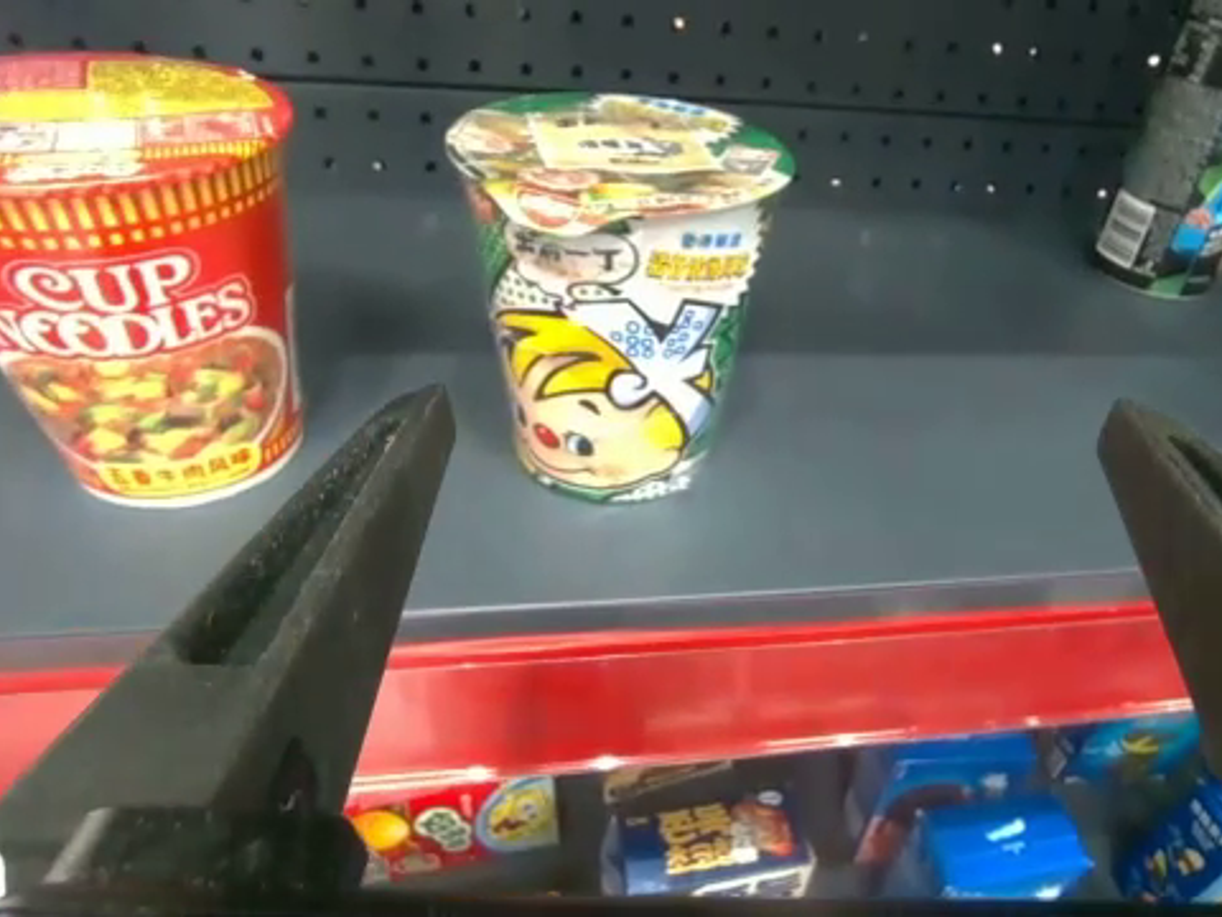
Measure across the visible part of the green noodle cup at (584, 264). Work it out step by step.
Actual size ≈ 11.7 cm
Edge pixels: (522, 465), (637, 98)
Size in the image = sqrt((637 - 522)^2 + (465 - 98)^2) = 385 px
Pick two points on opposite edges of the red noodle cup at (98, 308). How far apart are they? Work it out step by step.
Actual size ≈ 12.2 cm
Edge pixels: (90, 55), (105, 498)
Size in the image = sqrt((105 - 90)^2 + (498 - 55)^2) = 443 px
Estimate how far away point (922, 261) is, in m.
0.438
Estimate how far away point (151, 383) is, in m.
0.213
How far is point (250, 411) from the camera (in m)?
0.239
